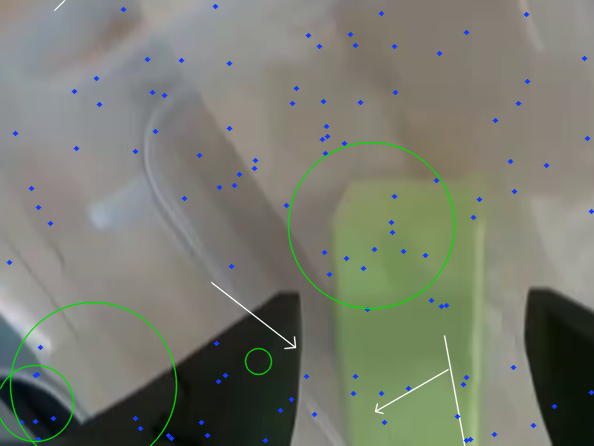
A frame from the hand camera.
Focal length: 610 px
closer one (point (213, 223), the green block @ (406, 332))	The green block @ (406, 332).
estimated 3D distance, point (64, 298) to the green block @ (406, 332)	107 millimetres.
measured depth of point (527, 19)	128 millimetres.
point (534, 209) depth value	144 millimetres.
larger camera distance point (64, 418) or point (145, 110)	Point (64, 418).
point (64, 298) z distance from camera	185 millimetres.
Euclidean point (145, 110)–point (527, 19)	93 millimetres.
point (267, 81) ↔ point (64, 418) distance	129 millimetres.
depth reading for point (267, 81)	146 millimetres.
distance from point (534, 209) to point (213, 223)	82 millimetres.
